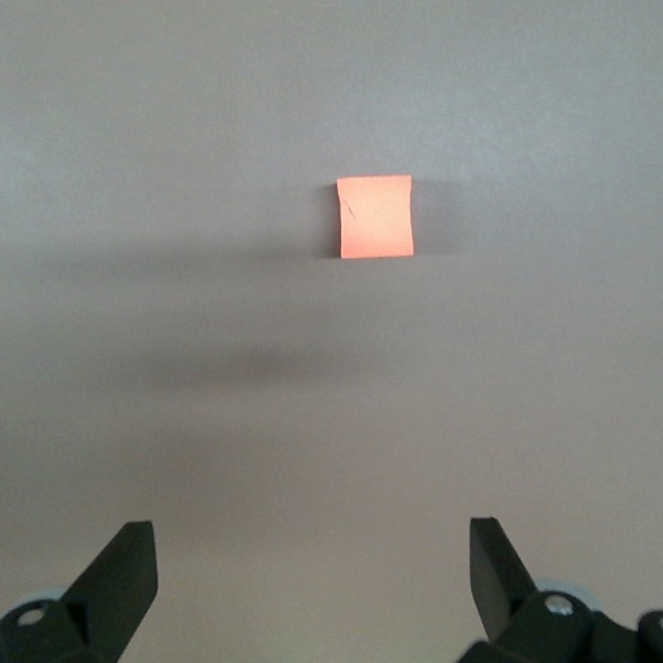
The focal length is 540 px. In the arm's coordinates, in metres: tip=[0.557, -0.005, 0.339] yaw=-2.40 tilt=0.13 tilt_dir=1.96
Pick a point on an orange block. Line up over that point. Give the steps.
Orange block: at (373, 216)
Where the gripper would land: (350, 308)
Error right in the image: about 0.020 m
Error up in the image: about 0.086 m
Image right, in the arm's axes = (cos(yaw), sin(yaw)) = (cos(-2.40), sin(-2.40)) = (-0.737, -0.675)
Image up, in the arm's axes = (-sin(yaw), cos(yaw)) = (0.675, -0.737)
Move = error right * image right + error up * image up = 0.020 * (-0.737, -0.675) + 0.086 * (0.675, -0.737) = (0.043, -0.077) m
Target = tip + move = (0.557, -0.005) + (0.043, -0.077) = (0.600, -0.082) m
Distance to move = sqrt(0.043^2 + (-0.077)^2) = 0.088 m
Lined up before moving (within 0.02 m)? 0.088 >= 0.02, so no
